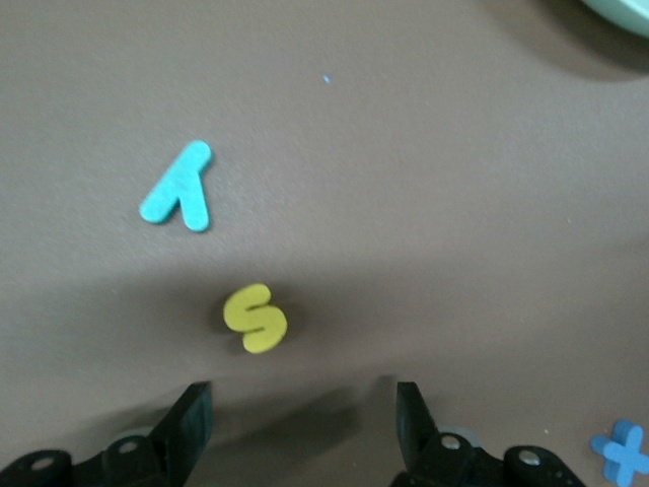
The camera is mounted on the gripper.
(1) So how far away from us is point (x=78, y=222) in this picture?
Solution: 14.1 cm.
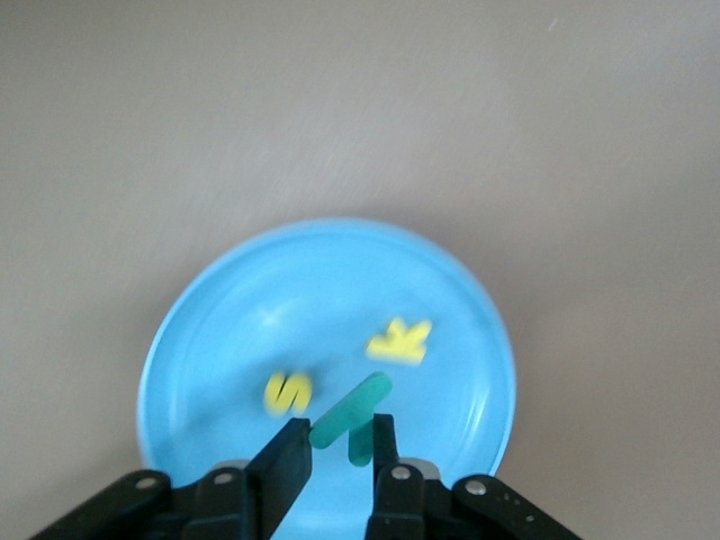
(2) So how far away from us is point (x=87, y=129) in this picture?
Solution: 22.0 cm.
